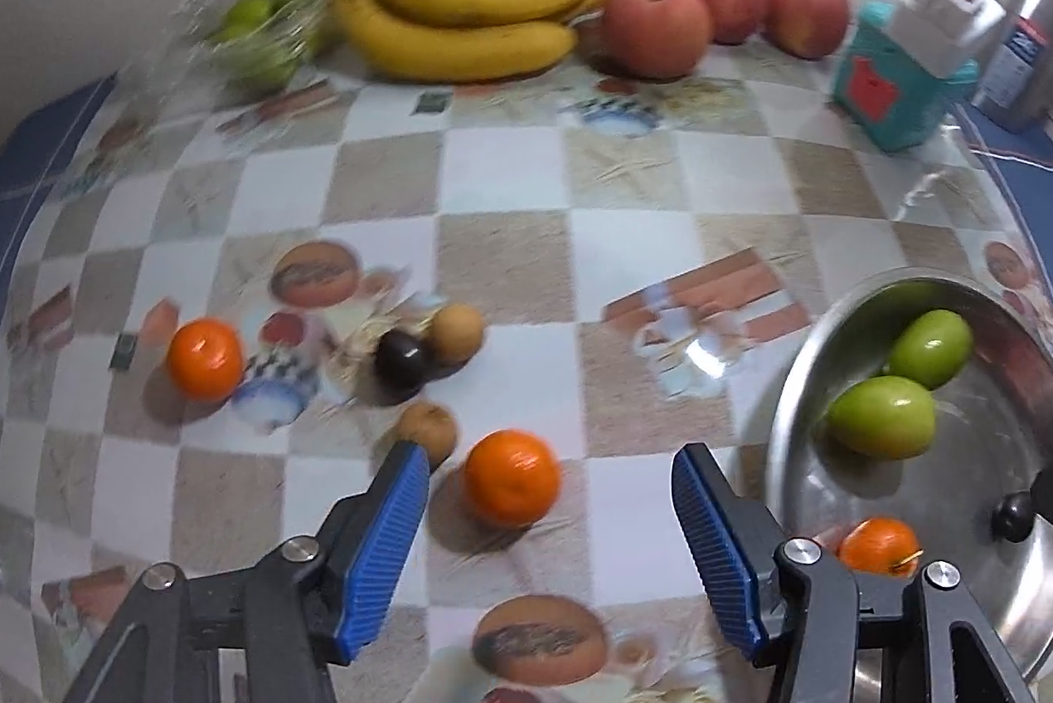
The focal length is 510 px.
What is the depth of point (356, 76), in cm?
32.0
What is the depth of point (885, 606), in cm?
6.1
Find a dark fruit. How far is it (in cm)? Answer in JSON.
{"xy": [401, 357], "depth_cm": 20.6}
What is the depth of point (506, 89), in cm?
30.4
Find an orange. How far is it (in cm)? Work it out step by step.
Pixel: (511, 475)
Edge pixels: (459, 480), (561, 480)
Span in pixels = 561 - 459 = 102 px
Actual span ≈ 3.7 cm
Depth = focal length * actual span / span in pixels = 510 * 3.7 / 102 = 18.5 cm
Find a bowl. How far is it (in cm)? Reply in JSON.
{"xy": [802, 396], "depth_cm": 18.4}
